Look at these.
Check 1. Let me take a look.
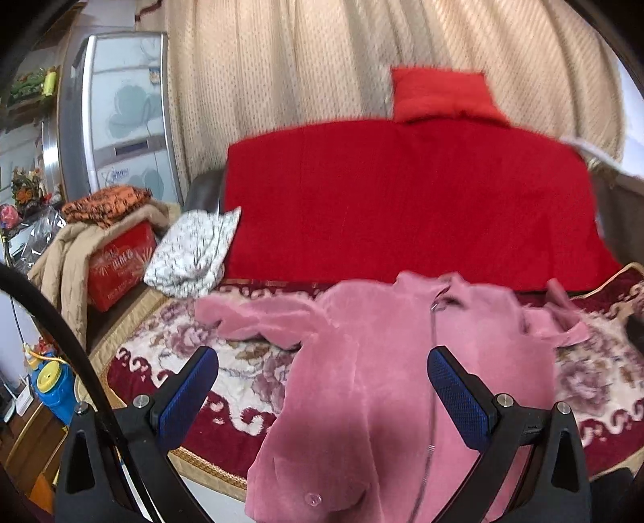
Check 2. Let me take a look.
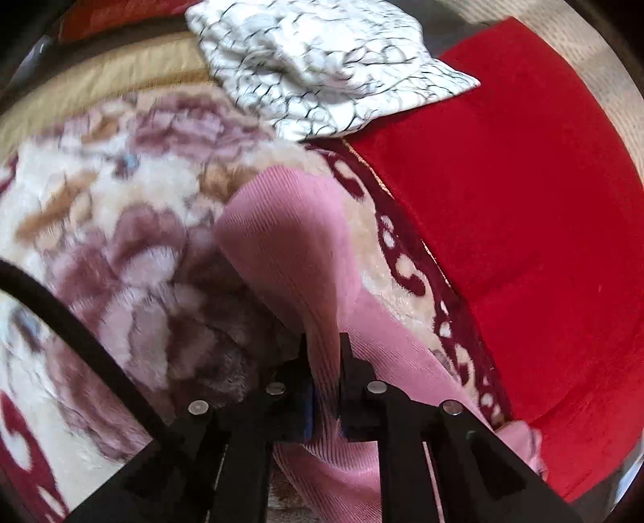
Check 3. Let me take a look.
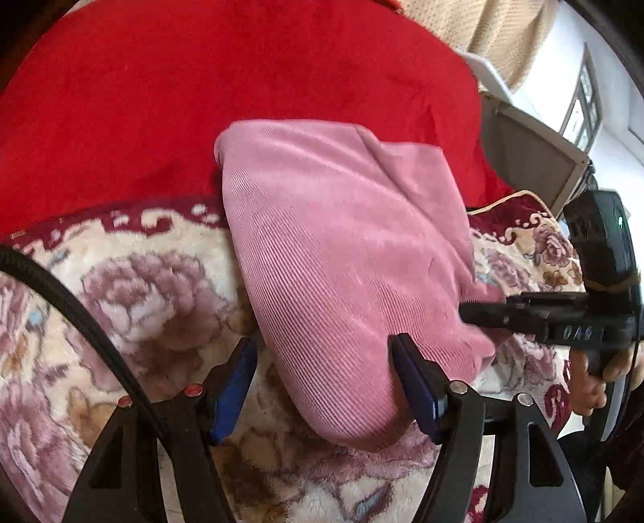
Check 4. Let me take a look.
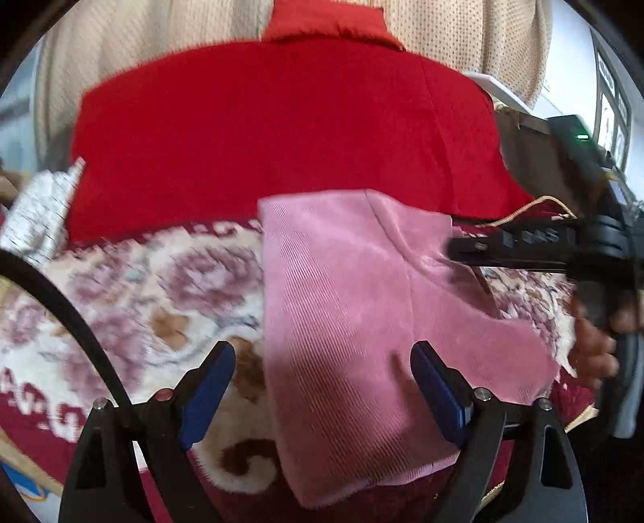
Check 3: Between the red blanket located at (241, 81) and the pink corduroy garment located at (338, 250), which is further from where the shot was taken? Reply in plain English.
The farther one is the red blanket.
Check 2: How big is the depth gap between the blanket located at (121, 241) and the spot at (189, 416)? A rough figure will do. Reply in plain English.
Approximately 4 centimeters.
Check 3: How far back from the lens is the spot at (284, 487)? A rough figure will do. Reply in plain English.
Close to 10 centimeters.
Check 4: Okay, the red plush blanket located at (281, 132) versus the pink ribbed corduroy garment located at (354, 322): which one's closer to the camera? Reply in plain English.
The pink ribbed corduroy garment, I think.
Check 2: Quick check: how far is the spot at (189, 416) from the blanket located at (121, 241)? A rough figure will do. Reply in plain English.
About 10 centimeters, straight-line.
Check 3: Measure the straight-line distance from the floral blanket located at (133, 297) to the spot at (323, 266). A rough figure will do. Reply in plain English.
Around 15 centimeters, point to point.
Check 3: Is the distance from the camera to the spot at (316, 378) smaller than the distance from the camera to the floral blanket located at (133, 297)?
yes
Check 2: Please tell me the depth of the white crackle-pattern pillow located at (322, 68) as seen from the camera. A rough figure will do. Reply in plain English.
It's roughly 15 centimeters from the lens.
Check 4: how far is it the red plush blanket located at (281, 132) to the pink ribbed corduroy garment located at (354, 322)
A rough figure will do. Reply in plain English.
The distance is about 49 centimeters.
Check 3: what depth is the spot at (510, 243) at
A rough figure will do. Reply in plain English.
49 centimeters from the camera.
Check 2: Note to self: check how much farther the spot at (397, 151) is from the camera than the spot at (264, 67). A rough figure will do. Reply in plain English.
Just about 11 centimeters.
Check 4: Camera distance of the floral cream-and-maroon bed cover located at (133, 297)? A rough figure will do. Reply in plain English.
25 centimeters, roughly.
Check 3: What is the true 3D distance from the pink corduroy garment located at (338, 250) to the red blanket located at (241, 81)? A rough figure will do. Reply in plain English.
Approximately 36 centimeters.
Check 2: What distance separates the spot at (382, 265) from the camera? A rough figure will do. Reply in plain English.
Depth: 20 centimeters.
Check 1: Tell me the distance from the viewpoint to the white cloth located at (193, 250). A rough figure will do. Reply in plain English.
68 centimeters from the camera.
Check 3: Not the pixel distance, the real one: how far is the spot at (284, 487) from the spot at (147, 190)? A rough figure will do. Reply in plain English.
Looks like 36 centimeters.
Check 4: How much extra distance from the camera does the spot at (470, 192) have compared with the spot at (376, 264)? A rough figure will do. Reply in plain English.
Just about 35 centimeters.
